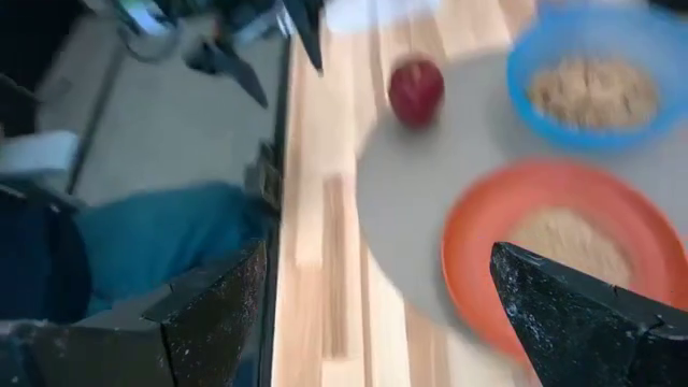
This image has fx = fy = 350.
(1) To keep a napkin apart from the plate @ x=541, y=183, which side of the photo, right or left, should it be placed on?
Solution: left
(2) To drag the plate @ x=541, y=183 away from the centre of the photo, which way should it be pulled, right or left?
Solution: right
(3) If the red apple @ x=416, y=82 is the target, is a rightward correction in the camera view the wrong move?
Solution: no
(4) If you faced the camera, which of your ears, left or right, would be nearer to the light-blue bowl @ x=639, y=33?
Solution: left
